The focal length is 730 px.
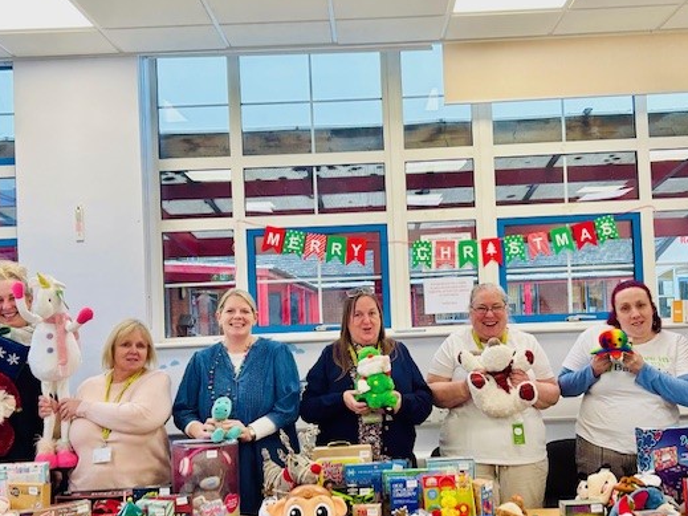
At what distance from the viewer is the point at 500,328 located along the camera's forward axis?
325cm

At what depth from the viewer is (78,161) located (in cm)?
454

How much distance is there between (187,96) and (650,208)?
3.14 m

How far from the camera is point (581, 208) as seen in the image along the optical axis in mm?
4680

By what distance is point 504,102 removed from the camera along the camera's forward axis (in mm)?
4714

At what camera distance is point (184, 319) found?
15.7 ft

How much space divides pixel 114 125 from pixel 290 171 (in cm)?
112

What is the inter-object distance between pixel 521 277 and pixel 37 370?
2.94m

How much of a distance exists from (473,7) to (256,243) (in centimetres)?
198

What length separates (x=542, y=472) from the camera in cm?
313

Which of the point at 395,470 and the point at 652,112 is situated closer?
the point at 395,470

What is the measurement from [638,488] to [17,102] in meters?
4.09

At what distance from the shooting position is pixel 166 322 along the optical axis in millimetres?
4764

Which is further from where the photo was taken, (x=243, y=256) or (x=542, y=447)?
(x=243, y=256)

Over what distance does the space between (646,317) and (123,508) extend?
222 cm

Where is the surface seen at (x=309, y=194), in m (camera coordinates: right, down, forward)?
(-0.23, -0.42, 4.81)

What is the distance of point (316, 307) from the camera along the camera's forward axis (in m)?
4.77

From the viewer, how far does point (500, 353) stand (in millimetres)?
2994

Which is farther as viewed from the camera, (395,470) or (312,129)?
(312,129)

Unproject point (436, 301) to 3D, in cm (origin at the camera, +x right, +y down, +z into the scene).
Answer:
(60, 28, 466)

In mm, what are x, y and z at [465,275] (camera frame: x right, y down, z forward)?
(787, 111, 4658)

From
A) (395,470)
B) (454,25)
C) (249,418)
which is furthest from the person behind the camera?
(454,25)

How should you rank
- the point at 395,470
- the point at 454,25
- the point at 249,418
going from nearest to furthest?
the point at 395,470 → the point at 249,418 → the point at 454,25
